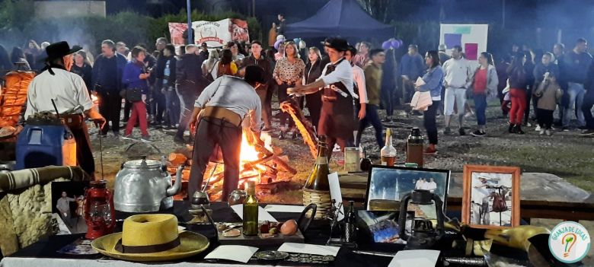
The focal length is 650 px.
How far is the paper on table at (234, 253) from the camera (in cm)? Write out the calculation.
Edges: (204, 258), (258, 248)
Real size ~ 18.3 cm
Apparent size = sqrt((258 - 204)**2 + (258 - 248)**2) = 55 px
Distance = focal length * real size / apparent size = 650 * 18.3 / 55 = 216.3 cm
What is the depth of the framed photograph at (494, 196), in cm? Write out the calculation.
Edges: (491, 165), (491, 228)
Real size ~ 23.1 cm
Apparent size = 228 - 165 = 63 px
Distance = focal length * real size / apparent size = 650 * 23.1 / 63 = 238.3 cm
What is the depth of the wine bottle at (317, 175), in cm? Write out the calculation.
Edges: (318, 141), (325, 219)
Real size ~ 30.5 cm
Apparent size = sqrt((325 - 318)**2 + (219 - 141)**2) = 78 px
Distance = focal length * real size / apparent size = 650 * 30.5 / 78 = 254.2 cm
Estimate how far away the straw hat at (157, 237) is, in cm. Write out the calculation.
Edges: (91, 242), (210, 242)
Real size ~ 38.1 cm
Apparent size = 210 - 91 = 119 px
Distance = focal length * real size / apparent size = 650 * 38.1 / 119 = 208.1 cm
